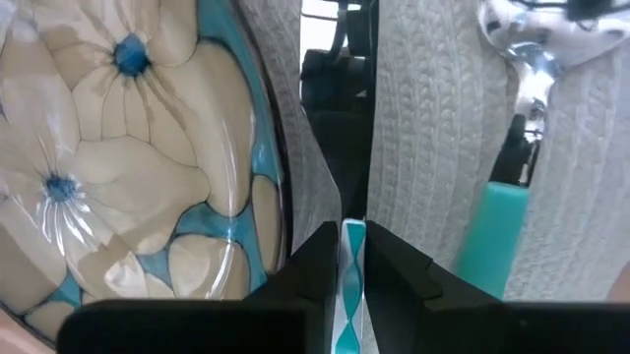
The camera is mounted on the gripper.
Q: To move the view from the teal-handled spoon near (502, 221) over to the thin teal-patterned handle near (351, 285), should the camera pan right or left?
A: Left.
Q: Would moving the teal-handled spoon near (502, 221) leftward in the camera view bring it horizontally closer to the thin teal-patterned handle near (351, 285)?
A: Yes.
